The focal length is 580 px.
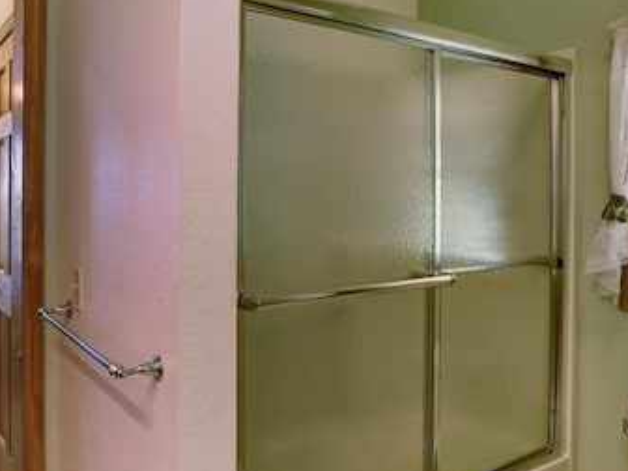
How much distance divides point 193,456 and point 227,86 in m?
0.67

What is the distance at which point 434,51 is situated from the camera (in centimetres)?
176

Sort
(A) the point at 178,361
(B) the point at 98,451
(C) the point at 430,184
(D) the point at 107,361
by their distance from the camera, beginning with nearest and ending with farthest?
(A) the point at 178,361, (D) the point at 107,361, (B) the point at 98,451, (C) the point at 430,184

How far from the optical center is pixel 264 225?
1454 millimetres

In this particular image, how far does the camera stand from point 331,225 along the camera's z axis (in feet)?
5.21

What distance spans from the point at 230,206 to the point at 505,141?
1.29m

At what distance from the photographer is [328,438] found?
163 centimetres

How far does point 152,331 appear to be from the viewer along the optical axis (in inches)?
45.6

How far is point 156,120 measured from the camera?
1.11 meters

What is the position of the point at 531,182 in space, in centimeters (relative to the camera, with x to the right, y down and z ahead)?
(80, -20, 212)

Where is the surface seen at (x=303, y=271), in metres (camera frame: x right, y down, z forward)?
(-0.03, 0.09, 1.54)

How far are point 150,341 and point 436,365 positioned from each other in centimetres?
100

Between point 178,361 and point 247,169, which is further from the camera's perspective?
point 247,169

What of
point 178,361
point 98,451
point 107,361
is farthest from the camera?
point 98,451

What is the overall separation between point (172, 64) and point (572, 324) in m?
1.78

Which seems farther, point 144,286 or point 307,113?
point 307,113

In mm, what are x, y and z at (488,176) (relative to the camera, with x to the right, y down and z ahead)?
(601, -204, 1988)

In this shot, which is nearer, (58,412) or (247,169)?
(247,169)

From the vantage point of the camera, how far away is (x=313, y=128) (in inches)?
60.4

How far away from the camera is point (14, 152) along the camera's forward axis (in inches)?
76.5

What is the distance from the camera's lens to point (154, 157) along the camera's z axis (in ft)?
3.66

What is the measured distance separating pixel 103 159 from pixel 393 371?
101cm

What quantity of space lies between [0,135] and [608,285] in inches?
96.6
